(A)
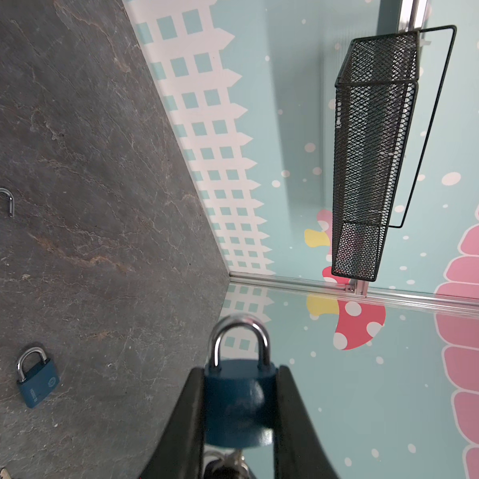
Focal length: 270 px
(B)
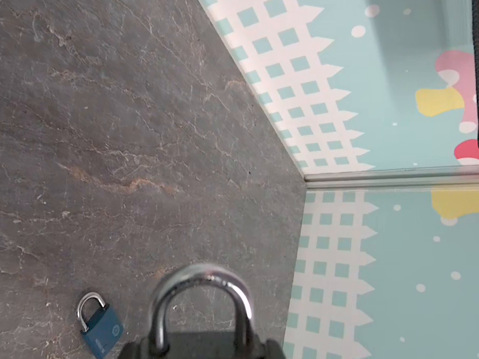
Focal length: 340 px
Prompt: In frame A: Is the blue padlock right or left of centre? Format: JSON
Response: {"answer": "left"}

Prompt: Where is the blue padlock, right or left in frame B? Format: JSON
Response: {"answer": "left"}

